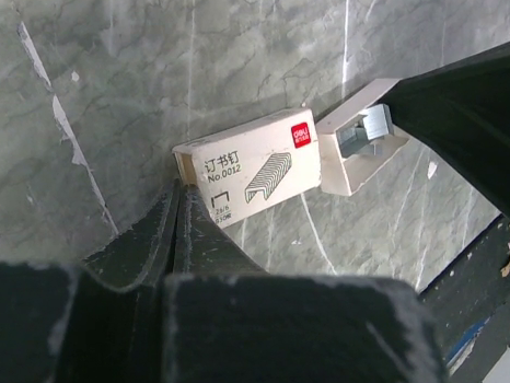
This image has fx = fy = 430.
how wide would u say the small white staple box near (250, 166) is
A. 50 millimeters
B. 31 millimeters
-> B.
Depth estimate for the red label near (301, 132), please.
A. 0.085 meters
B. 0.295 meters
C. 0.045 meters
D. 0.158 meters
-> D.
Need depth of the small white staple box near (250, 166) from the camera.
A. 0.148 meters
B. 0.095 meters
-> A.
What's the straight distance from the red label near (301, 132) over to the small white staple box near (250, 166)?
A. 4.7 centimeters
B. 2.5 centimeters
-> B.
